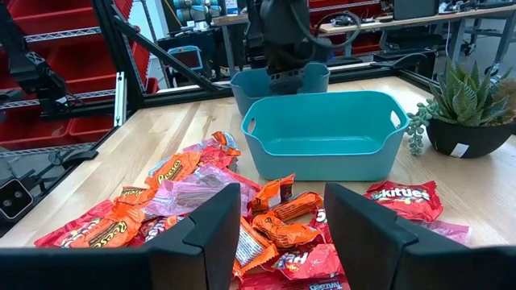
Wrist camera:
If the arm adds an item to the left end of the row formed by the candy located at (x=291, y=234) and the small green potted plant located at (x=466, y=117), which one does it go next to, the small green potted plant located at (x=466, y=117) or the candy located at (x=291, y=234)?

the candy

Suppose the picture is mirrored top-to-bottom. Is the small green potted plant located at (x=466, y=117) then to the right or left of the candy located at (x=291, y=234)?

right

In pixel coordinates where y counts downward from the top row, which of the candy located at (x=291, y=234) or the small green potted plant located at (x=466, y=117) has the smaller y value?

the small green potted plant

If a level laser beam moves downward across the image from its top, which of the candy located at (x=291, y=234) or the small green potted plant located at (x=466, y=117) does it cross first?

the small green potted plant

